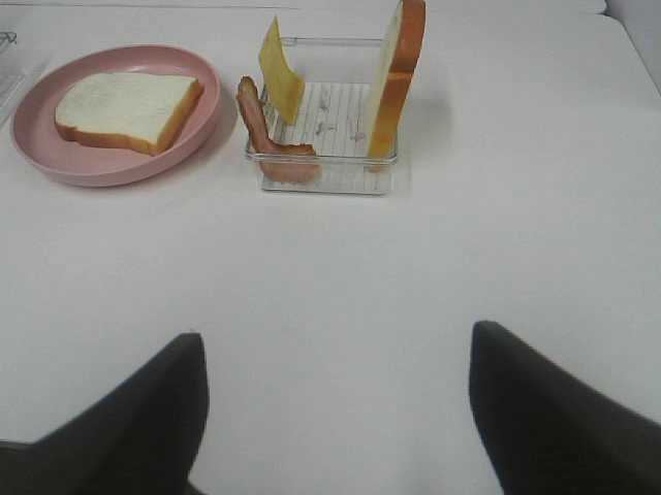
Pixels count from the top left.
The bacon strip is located 36 cm from the end effector's fingertips.
